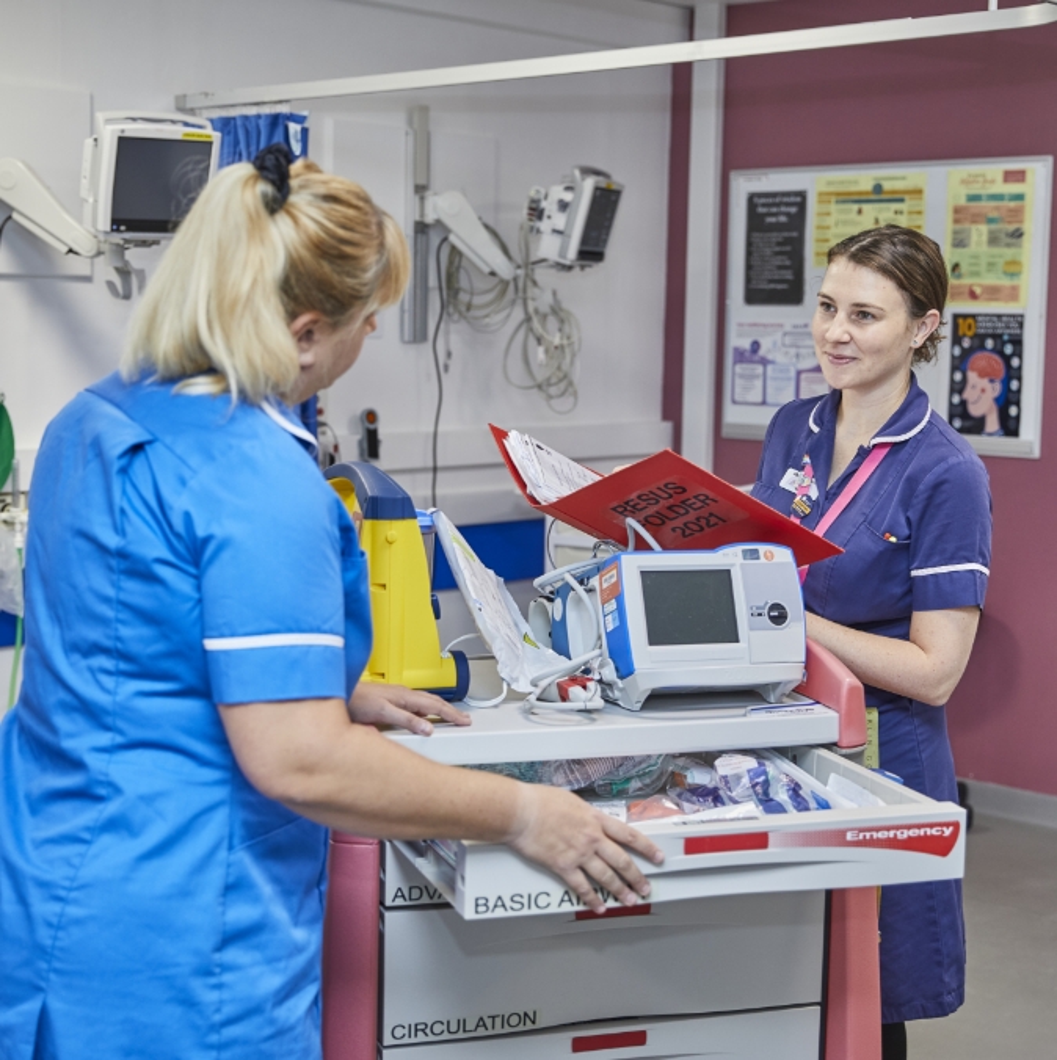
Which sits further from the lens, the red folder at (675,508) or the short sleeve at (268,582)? red folder
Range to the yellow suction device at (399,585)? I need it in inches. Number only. 113.0
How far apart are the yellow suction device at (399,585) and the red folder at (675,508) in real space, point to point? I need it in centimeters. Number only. 39.2
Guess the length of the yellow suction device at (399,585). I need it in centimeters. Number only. 31.1
